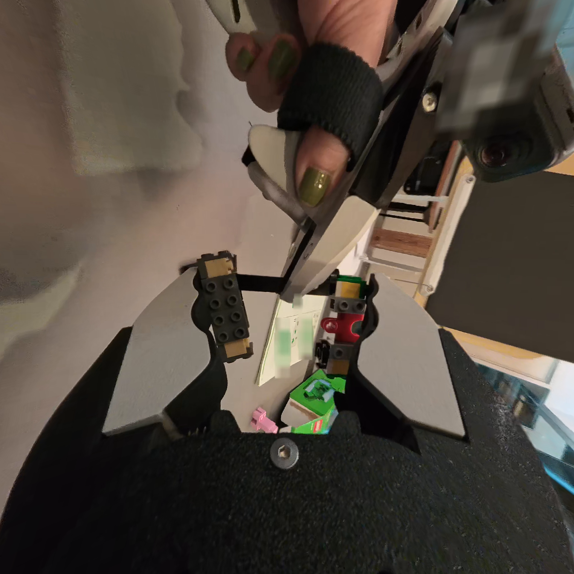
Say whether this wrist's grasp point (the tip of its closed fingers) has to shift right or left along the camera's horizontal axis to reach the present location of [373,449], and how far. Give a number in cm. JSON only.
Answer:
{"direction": "right", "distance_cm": 1.8}

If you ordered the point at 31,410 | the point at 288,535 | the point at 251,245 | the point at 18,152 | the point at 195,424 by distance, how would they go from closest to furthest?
the point at 288,535 < the point at 195,424 < the point at 18,152 < the point at 31,410 < the point at 251,245

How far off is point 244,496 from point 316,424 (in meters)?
0.414

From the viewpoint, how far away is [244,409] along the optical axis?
0.329 metres

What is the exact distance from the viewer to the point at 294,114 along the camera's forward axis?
85mm

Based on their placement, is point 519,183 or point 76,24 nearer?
point 76,24

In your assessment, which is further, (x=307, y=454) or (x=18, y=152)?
(x=18, y=152)

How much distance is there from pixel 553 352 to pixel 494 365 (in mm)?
3565

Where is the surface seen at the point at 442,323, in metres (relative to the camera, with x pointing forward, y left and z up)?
(0.438, -0.283, -0.066)

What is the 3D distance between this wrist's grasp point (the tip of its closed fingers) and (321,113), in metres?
0.080

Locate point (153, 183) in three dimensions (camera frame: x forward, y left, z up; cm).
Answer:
(14.7, 8.2, 6.3)

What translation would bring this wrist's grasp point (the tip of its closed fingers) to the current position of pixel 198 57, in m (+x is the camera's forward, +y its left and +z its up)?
(0.005, 0.055, 0.131)

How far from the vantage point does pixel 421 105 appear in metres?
0.080

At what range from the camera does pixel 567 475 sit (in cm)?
228.7

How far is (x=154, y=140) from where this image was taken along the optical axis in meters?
0.141

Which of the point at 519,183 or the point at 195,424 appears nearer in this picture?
the point at 195,424

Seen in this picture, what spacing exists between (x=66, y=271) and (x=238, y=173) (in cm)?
13.7

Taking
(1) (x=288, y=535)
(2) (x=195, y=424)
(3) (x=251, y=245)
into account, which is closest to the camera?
(1) (x=288, y=535)

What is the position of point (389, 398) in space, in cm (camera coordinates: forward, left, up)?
(6.4, -2.7, -2.9)

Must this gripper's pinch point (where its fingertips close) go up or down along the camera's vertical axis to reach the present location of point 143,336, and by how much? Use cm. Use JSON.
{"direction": "down", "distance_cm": 2.6}

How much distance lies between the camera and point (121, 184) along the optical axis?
0.134 m

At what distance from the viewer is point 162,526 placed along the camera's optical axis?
0.132ft

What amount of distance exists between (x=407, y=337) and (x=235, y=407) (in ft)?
0.929

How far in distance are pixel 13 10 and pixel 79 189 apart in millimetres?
62

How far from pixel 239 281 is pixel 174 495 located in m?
0.087

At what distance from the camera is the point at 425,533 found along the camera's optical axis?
0.131ft

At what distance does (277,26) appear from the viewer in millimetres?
98
